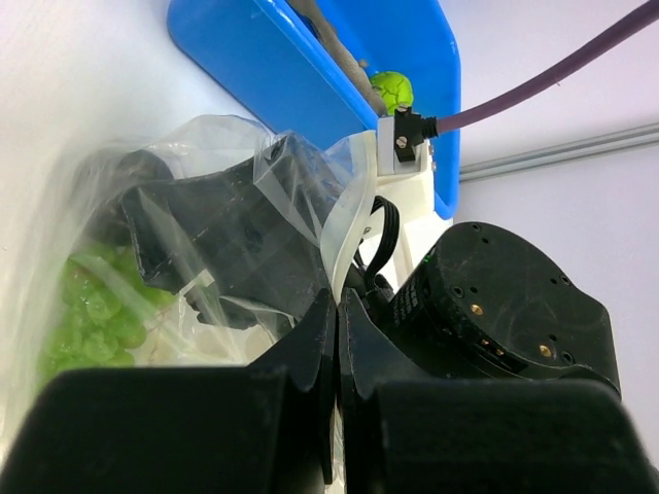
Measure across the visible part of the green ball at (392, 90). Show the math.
Real size: about 4.6 cm
Edge pixels: (382, 96), (409, 80)
Apparent size = sqrt((409 - 382)^2 + (96 - 80)^2) = 31 px
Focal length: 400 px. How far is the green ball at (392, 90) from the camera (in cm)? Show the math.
Distance = focal length * real size / apparent size = 400 * 4.6 / 31 = 59.4 cm
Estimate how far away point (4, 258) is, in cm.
23.0
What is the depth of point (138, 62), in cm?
31.3
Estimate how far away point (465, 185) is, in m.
0.95
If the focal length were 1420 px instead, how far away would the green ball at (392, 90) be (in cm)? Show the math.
Distance = focal length * real size / apparent size = 1420 * 4.6 / 31 = 210.7 cm
